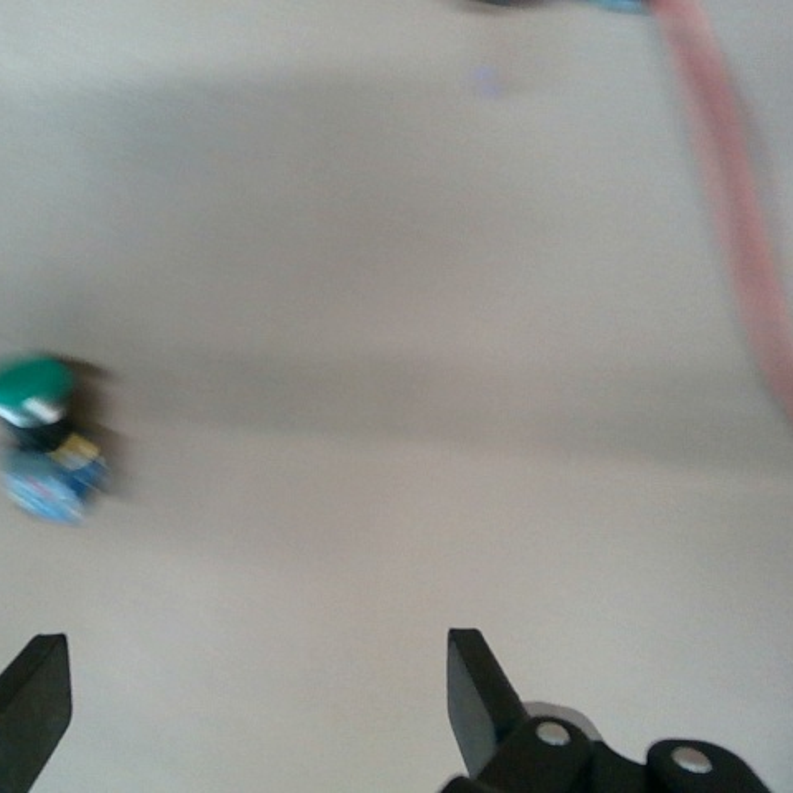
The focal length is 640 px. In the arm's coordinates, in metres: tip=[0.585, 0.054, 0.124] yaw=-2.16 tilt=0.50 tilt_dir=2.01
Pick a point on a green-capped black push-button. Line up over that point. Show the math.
Green-capped black push-button: pixel (38, 433)
Spot straight below the gripper: (358, 402)
Offset right in the image ~ -0.145 m
Offset up in the image ~ -0.019 m
Image right, in the arm's axes = (cos(yaw), sin(yaw)) = (cos(-2.16), sin(-2.16)) = (-0.556, -0.831)
Image up, in the arm's axes = (-sin(yaw), cos(yaw)) = (0.831, -0.556)
Move = offset right * image right + offset up * image up = -0.145 * (-0.556, -0.831) + (-0.019) * (0.831, -0.556) = (0.065, 0.131) m
New position = tip + move = (0.585, 0.054) + (0.065, 0.131) = (0.650, 0.185) m
Length of the move = sqrt(0.065**2 + 0.131**2) = 0.146 m
Lined up before the move (within 0.02 m)? 0.146 >= 0.02, so no
